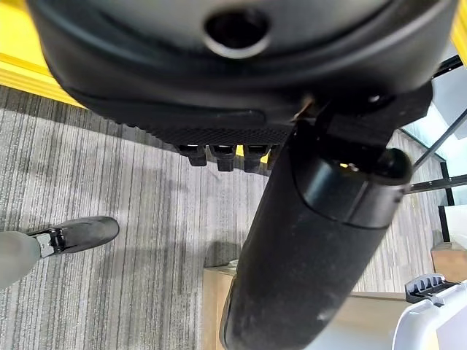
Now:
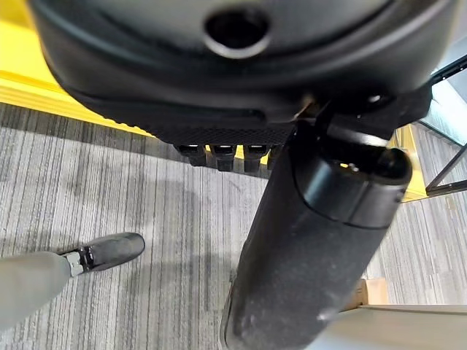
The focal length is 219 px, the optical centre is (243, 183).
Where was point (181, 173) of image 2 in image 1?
[159, 159]
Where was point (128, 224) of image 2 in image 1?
[102, 207]
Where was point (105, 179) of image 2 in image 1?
[79, 160]
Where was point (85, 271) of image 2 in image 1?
[55, 252]
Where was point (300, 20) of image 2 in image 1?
on the gripper
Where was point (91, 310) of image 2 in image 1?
[62, 290]
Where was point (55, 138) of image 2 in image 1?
[26, 116]
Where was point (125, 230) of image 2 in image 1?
[98, 213]
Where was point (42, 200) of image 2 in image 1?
[12, 180]
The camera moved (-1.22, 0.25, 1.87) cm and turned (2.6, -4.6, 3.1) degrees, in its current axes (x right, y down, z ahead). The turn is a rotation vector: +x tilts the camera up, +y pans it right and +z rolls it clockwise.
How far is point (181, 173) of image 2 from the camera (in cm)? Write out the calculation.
In image 1: (159, 159)
Lens distortion: small
Without the rotation = (159, 159) rotated by (-2.6, 4.6, -3.1) degrees = (178, 173)
Parallax in x = 178 - 181 = -3 px, too small to triangulate
Depth ≈ 59.7 cm
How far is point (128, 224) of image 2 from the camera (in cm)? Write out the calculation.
In image 1: (102, 207)
Lens distortion: small
Without the rotation = (102, 207) rotated by (-2.6, 4.6, -3.1) degrees = (127, 223)
Parallax in x = 127 - 128 = -1 px, too small to triangulate
Depth ≈ 52.1 cm
